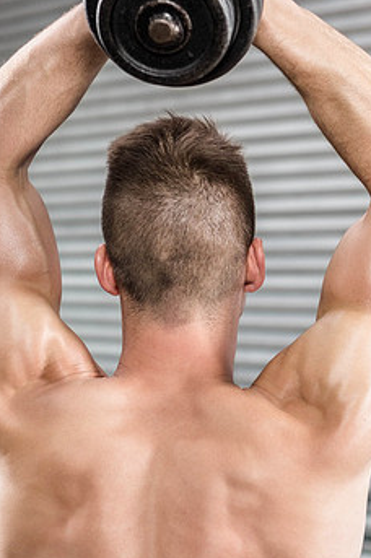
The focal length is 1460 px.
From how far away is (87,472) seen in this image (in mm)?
1383

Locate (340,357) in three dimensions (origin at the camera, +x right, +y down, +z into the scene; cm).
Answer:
(15, 7, 138)

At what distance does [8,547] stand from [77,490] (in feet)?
0.34

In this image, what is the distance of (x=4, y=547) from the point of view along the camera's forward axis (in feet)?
4.70

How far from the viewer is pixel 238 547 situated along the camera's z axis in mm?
1348

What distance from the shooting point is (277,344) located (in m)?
4.50

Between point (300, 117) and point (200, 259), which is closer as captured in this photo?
point (200, 259)

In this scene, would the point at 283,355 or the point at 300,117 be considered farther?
the point at 300,117

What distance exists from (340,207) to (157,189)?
2.93 meters

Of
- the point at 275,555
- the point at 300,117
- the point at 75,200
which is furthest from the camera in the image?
the point at 75,200

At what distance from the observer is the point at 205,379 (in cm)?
142

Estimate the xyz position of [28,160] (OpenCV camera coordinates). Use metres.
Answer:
(-0.17, -0.12, 1.56)

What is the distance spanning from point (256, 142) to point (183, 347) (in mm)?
3215

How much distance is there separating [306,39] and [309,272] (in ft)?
9.73

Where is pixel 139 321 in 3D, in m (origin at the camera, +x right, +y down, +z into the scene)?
(-0.05, 0.04, 1.45)

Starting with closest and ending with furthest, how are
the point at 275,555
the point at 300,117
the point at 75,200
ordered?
the point at 275,555 < the point at 300,117 < the point at 75,200

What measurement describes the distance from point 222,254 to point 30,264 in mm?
205

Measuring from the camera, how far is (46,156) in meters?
5.50

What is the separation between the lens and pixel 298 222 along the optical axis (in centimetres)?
444

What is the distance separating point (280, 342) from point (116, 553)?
3.15 metres

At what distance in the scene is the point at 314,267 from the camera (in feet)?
14.4

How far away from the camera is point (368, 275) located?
4.59ft
